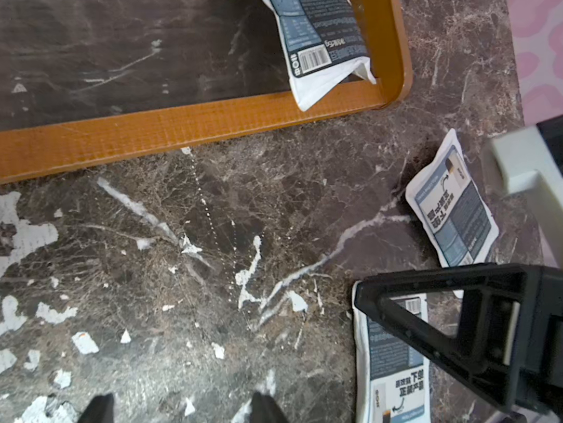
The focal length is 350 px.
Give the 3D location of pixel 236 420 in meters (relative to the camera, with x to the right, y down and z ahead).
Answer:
(-0.030, 0.125, 0.222)

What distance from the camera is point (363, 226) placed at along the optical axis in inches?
12.46

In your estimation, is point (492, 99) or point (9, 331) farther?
point (492, 99)

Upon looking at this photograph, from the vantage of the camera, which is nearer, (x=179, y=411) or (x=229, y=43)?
(x=179, y=411)

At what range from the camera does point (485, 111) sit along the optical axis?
0.47 m

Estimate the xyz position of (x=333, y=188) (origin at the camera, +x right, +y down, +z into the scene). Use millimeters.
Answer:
(36, -16, 295)

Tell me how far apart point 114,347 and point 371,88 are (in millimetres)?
247

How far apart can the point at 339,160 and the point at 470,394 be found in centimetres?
27.6

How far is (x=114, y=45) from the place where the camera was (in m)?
0.18

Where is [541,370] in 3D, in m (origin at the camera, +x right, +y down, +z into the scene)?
(0.111, 0.067, 0.195)

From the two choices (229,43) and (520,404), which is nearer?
(520,404)

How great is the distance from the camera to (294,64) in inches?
8.31

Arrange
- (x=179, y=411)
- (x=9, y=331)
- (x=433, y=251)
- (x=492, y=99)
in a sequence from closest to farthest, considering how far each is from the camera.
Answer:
(x=9, y=331)
(x=179, y=411)
(x=433, y=251)
(x=492, y=99)

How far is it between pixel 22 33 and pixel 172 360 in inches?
7.28

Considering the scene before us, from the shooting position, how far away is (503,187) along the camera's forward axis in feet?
0.78

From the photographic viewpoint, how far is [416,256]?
0.36m

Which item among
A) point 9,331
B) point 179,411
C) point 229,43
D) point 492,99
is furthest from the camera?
point 492,99

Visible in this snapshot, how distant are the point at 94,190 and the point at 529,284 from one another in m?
0.22

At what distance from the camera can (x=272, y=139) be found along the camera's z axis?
0.841 ft

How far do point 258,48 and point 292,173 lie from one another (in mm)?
86

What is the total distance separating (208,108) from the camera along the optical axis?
19.6 cm

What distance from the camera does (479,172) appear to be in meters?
0.45

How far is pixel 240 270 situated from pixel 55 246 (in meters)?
0.12
